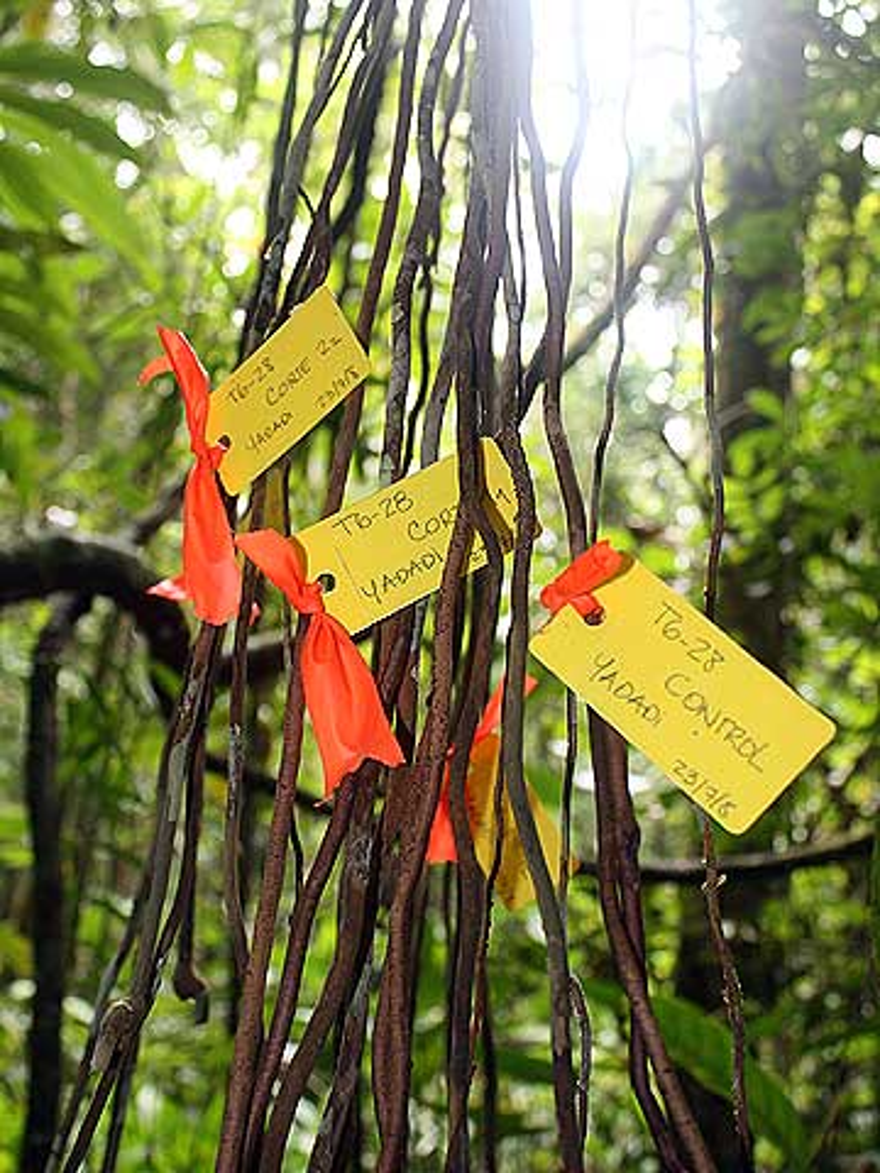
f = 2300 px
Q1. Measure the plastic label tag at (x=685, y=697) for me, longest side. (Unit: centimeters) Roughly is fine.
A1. Around 8 cm, longest side.

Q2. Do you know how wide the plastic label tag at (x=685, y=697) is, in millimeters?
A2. I'd say 42 mm.

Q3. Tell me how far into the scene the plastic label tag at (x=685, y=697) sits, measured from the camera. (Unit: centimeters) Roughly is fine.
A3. Somewhere near 68 cm.

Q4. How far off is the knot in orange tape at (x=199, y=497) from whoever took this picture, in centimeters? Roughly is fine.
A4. It's 78 cm away.

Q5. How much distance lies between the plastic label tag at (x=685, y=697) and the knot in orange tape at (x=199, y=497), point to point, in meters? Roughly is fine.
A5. About 0.19 m.

